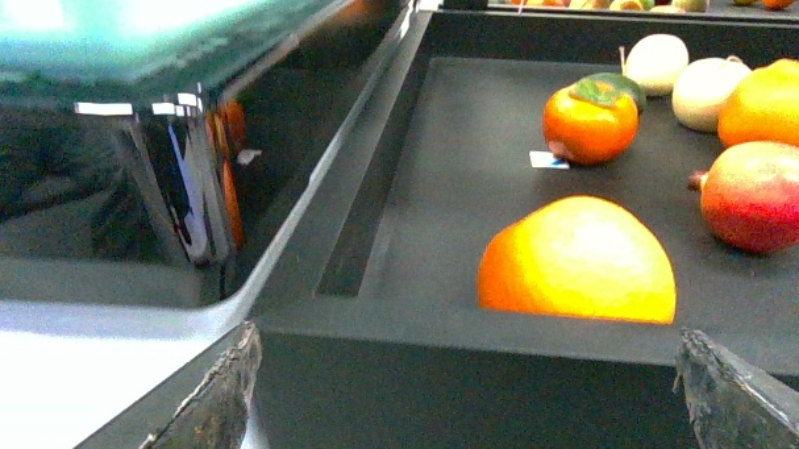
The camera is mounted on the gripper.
<question>Tell me if the tool tip is pointed at the big orange with no more than 32 mm of miss.</question>
<answer>no</answer>
<question>Robot, how far forward along the tool axis is the big orange from your fingertips?</question>
<answer>104 mm</answer>
